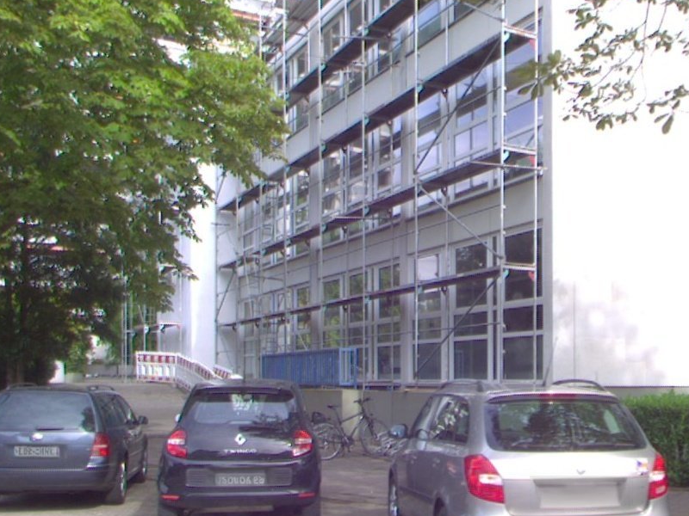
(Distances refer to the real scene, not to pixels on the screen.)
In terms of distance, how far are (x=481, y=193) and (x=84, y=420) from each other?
974 centimetres

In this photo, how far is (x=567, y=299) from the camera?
14.8m

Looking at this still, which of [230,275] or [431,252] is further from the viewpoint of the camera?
[230,275]

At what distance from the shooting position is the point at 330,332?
24.8 meters

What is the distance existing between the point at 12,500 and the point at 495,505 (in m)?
7.75

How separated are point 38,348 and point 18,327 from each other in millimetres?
712

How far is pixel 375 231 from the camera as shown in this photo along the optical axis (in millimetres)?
21430

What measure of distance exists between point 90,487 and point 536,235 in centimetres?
861

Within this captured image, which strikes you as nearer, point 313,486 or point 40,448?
point 313,486

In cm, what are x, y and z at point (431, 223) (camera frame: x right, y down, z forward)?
(196, -74, 1898)

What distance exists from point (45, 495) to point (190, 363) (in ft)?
54.6

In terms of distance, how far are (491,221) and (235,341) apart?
54.1 feet

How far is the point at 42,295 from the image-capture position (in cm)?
2043

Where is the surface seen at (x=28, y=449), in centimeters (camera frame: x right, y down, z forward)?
(-358, 212, 998)

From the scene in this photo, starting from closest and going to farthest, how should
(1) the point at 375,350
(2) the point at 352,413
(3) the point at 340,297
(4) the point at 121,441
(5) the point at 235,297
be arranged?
(4) the point at 121,441 < (2) the point at 352,413 < (1) the point at 375,350 < (3) the point at 340,297 < (5) the point at 235,297

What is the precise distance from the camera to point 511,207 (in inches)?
633

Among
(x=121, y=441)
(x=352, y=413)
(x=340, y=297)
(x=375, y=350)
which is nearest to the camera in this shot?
(x=121, y=441)

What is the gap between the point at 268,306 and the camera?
32.0 m

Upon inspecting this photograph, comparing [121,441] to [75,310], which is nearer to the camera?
[121,441]

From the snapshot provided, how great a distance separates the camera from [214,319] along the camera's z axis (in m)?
31.1

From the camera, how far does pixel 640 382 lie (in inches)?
602

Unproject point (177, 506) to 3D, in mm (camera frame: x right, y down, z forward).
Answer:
(-1649, 2379, 8436)

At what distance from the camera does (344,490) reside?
1191cm
